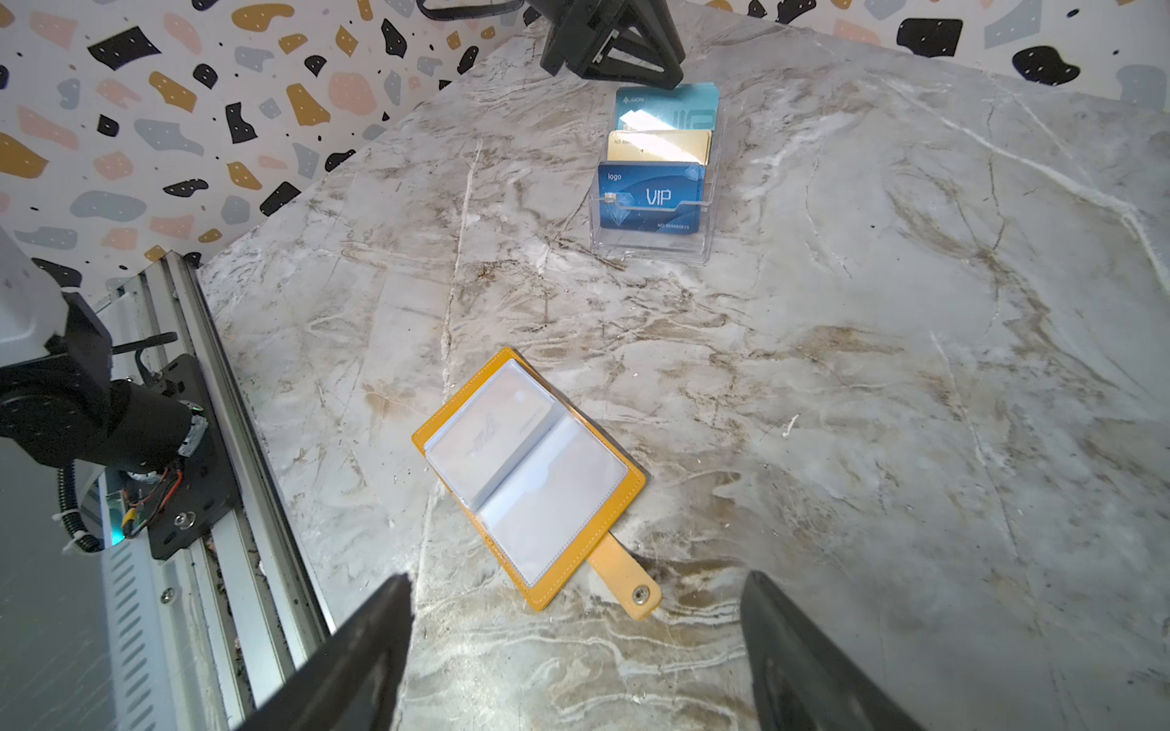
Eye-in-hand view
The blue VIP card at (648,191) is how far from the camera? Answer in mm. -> 350 mm.
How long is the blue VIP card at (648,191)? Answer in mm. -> 87 mm.
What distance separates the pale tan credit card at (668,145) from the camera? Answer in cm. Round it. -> 35 cm.
